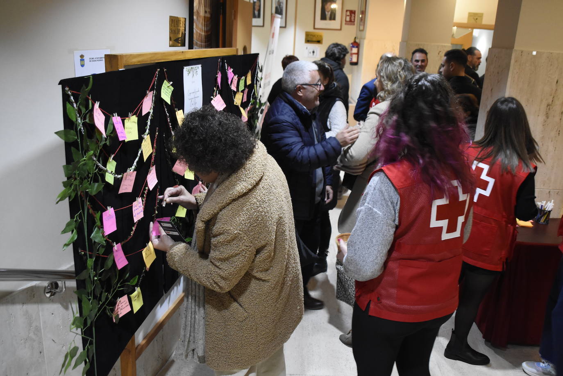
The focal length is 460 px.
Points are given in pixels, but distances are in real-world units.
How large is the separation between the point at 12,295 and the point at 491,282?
7.62ft

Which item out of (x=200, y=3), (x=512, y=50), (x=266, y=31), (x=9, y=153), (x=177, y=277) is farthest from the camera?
(x=266, y=31)

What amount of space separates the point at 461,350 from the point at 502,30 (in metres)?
2.27

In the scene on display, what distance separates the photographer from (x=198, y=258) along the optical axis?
1620mm

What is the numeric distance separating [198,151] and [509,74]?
2589 mm

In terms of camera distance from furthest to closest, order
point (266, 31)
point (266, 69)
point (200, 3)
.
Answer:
point (266, 31), point (266, 69), point (200, 3)

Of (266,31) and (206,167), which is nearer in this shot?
(206,167)

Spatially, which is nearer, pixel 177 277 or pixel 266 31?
pixel 177 277

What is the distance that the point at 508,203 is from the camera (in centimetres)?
240

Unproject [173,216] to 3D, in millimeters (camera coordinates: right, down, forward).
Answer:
(-474, 124, 2002)

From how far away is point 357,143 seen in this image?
262 centimetres

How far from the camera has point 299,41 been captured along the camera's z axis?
9430 mm

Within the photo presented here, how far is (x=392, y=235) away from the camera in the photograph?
1.50m

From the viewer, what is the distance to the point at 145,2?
203cm

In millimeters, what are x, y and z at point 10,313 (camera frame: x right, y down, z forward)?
(-884, 410, 1496)

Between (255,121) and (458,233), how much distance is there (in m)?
2.24

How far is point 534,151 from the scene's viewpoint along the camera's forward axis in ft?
7.90

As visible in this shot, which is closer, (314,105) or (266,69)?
(314,105)

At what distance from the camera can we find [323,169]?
3.07 metres

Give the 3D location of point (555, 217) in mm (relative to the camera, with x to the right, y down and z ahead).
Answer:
(1966, 212, 3293)

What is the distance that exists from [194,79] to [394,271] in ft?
3.99

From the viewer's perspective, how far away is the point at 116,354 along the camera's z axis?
5.43ft

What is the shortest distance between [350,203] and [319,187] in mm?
265
